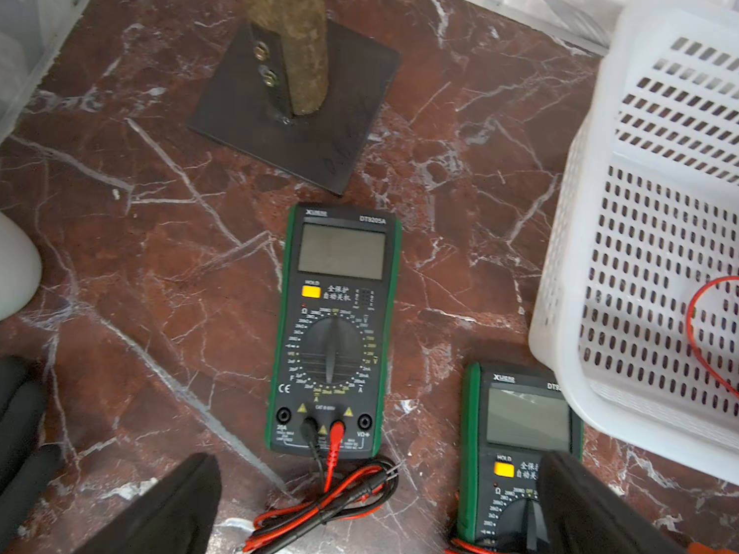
The side offset from the fingertips to the green-edged black multimeter @ (341,247) works out to 2.7 cm left.
The gripper is lined up with the white perforated basket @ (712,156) once it moves 28.7 cm right and 4.8 cm up.
The z-distance from the camera to the green-edged black multimeter @ (341,247) is 25.1 cm.
The white perforated basket lies ahead of the gripper tips, along the gripper axis, by 23.7 cm.
